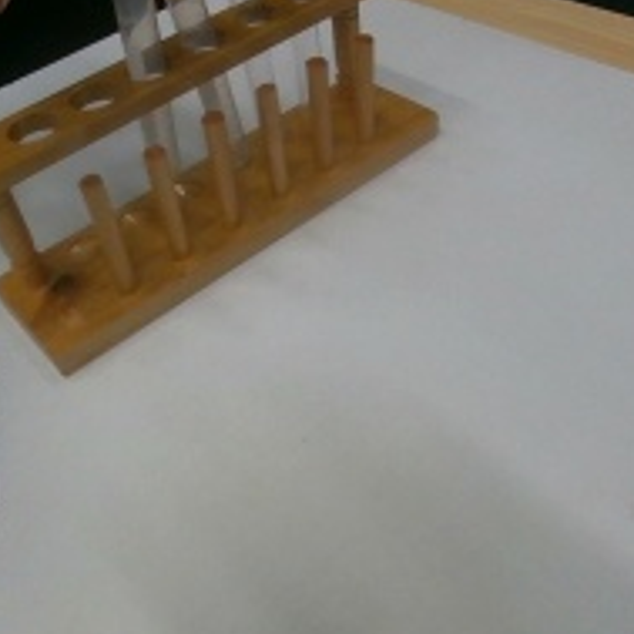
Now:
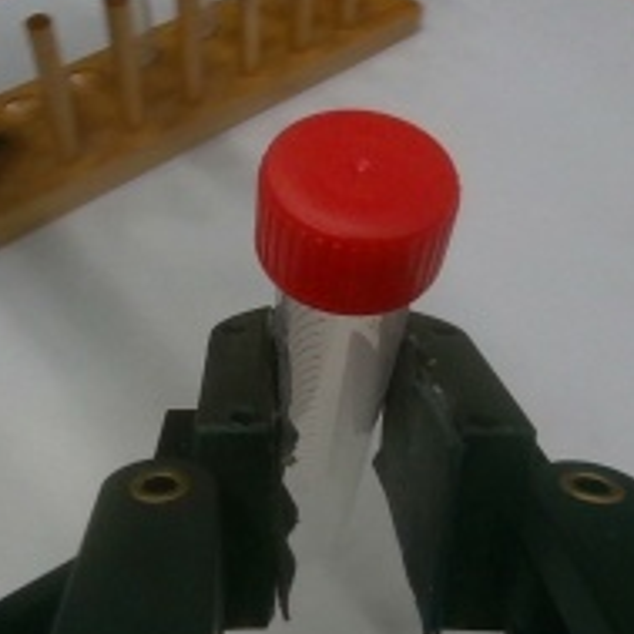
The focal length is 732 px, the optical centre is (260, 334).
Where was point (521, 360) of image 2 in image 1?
[554, 436]
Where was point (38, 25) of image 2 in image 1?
[90, 183]
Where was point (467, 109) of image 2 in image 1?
[487, 202]
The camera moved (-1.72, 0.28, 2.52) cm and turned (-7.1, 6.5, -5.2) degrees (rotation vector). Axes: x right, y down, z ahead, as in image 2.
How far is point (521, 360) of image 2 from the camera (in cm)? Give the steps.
In image 1: (554, 436)
Lens distortion: small
With the camera's turn undone = (554, 436) rotated by (7.1, -6.5, 5.2) degrees = (453, 364)
Disparity in x = 453 - 521 = -68 px
Pixels from centre = 453 - 260 = 193 px
Depth = (focal length * move right - pixels from centre * move ahead) / disparity = (732 * (-1.72) - 193 * 2.52) / (-68) = (-1259.04 - 486.36) / (-68) = -1745.4 / (-68) = 25.7 cm
